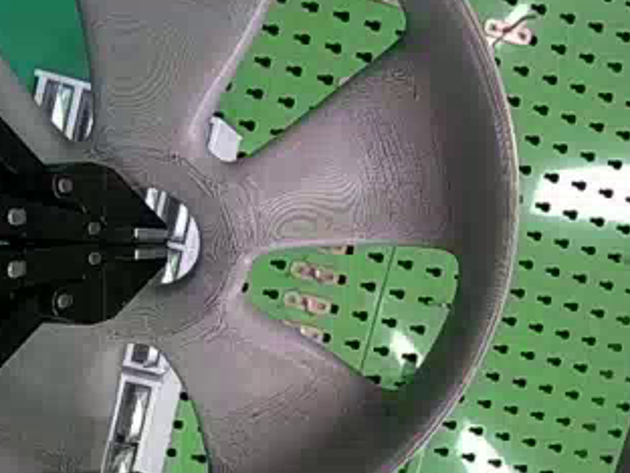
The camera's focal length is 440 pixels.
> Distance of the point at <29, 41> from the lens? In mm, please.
In this image, the depth of the point at <29, 41> is roughly 511mm.
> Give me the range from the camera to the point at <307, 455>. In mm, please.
Seen from the camera, the point at <307, 455> lies at a depth of 169mm.
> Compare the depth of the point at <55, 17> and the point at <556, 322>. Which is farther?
Of the point at <55, 17> and the point at <556, 322>, the more remote from the camera is the point at <556, 322>.
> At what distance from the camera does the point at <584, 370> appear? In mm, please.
The depth of the point at <584, 370> is 726mm.
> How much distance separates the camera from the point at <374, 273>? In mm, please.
Measured from the camera, the point at <374, 273> is 704mm away.
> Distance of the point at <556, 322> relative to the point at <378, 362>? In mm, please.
The actual distance between the point at <378, 362> and the point at <556, 322> is close to 311mm.
